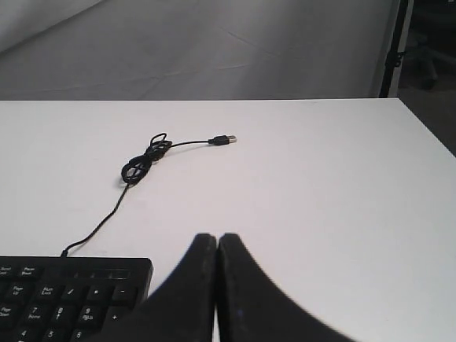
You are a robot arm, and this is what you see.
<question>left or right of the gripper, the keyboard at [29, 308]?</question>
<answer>left</answer>
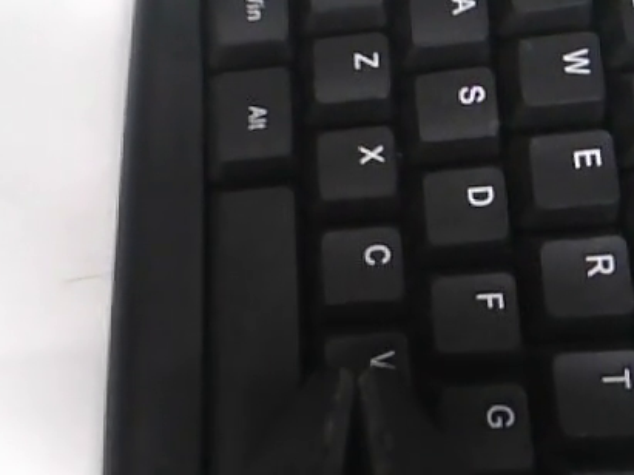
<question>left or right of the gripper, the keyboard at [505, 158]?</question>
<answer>right</answer>
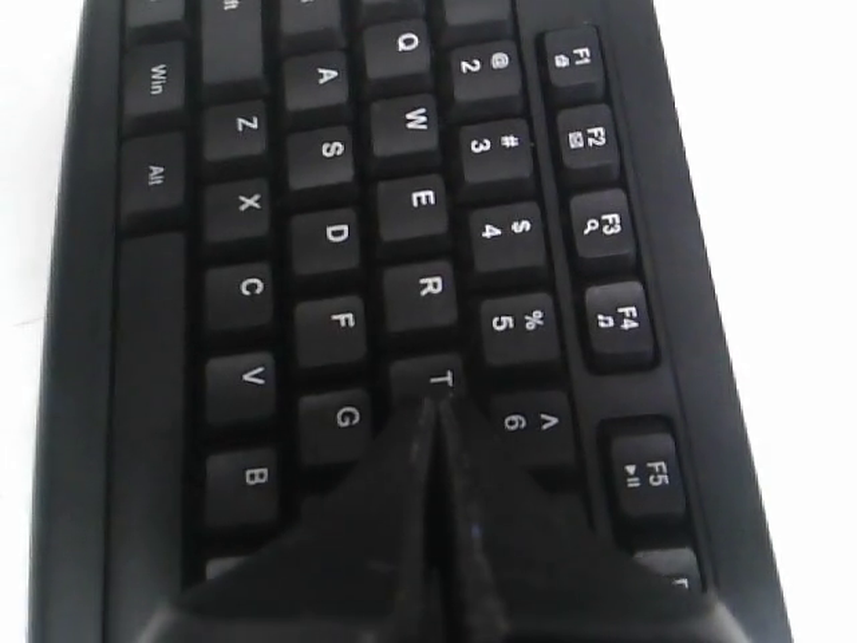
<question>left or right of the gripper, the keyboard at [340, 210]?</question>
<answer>left</answer>
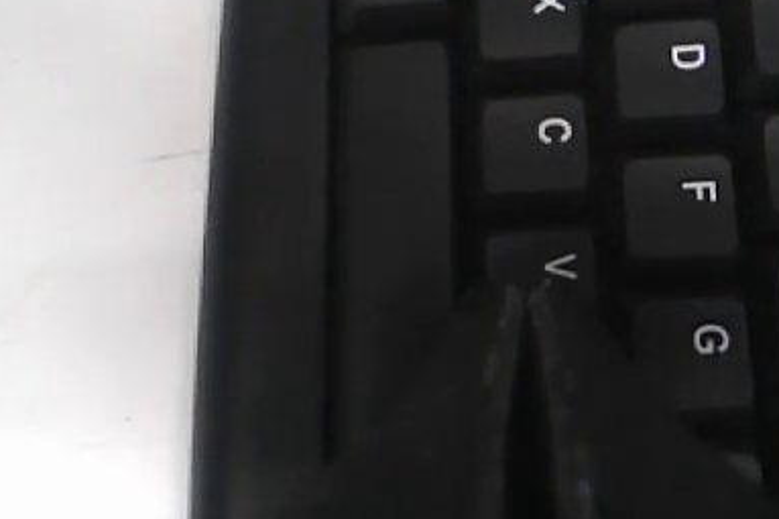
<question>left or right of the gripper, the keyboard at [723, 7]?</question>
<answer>right</answer>
